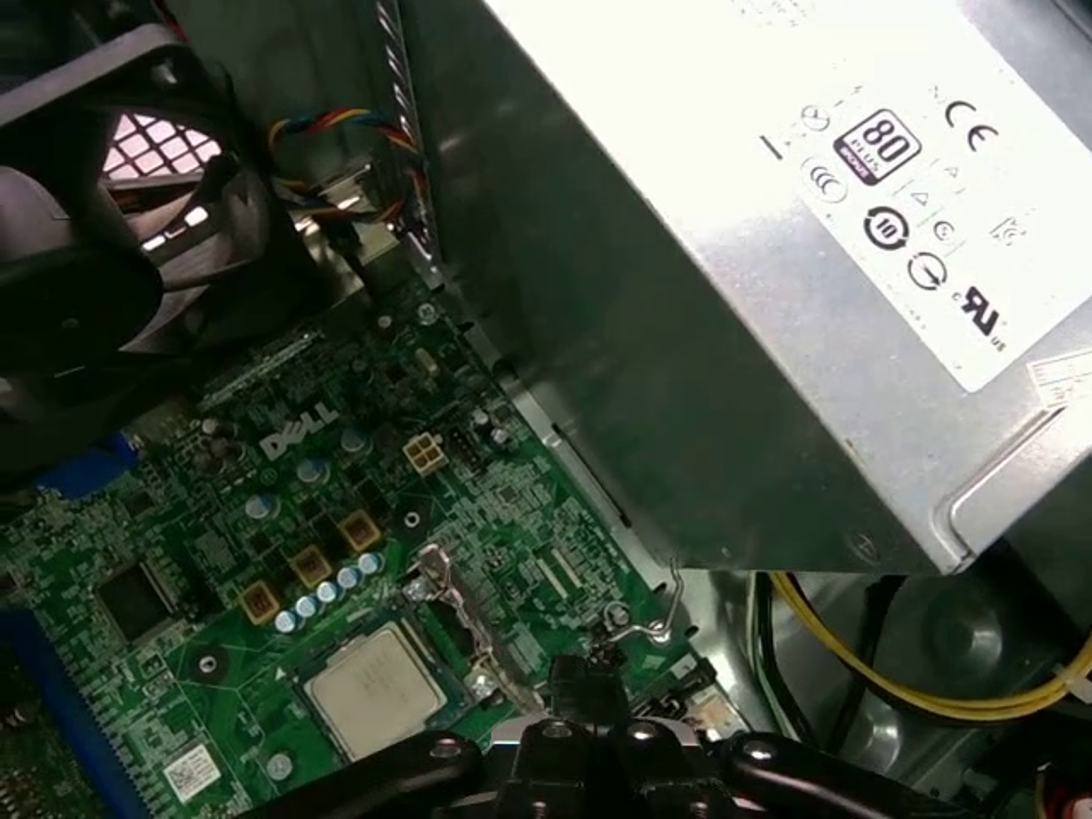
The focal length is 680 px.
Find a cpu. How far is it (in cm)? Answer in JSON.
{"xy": [371, 690], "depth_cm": 20.2}
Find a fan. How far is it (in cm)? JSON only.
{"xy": [101, 222], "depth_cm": 12.3}
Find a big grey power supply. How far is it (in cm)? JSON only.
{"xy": [768, 256], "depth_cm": 9.3}
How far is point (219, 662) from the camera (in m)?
0.206
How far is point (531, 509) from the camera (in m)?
0.224
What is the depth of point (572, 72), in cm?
9.8
